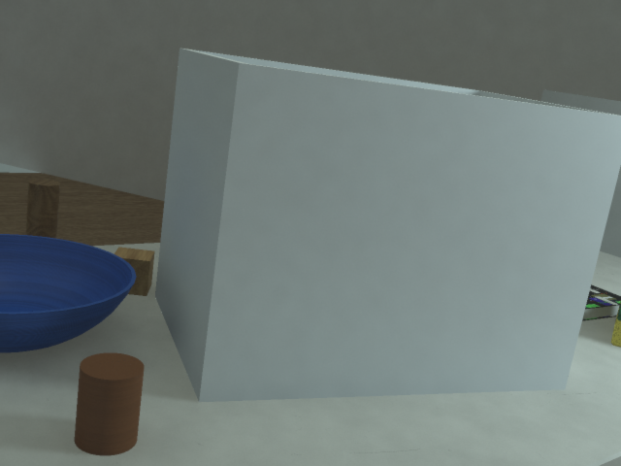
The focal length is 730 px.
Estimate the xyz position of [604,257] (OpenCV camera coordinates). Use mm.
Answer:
(440, 37, 1096)

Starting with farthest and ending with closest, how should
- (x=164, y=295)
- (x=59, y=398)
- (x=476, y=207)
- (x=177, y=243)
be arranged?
(x=164, y=295) → (x=177, y=243) → (x=476, y=207) → (x=59, y=398)

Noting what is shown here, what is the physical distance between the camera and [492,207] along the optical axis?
1.700 feet

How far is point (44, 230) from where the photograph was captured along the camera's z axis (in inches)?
27.84

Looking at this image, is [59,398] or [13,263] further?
[13,263]

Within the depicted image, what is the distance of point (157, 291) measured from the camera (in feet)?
2.133

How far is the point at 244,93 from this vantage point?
0.436 metres

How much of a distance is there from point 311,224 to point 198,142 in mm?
112

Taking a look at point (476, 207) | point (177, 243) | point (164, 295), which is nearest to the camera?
point (476, 207)

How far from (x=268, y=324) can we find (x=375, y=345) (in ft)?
0.274

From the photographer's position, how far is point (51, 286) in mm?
604

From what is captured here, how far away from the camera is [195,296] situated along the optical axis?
507 mm

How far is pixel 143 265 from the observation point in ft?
2.135

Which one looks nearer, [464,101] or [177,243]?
[464,101]

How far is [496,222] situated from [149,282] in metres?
0.322

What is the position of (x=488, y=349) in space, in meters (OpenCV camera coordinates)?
(0.135, 0.088, 0.552)

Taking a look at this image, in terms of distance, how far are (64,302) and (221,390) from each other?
7.19 inches

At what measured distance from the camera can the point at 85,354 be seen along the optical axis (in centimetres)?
52.5

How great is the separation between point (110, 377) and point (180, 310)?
15.5cm

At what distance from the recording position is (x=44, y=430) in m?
0.422

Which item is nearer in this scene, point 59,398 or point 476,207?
point 59,398

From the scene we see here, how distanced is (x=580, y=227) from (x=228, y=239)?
27.1cm

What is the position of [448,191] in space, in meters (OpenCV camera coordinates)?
(0.095, -0.028, 0.502)
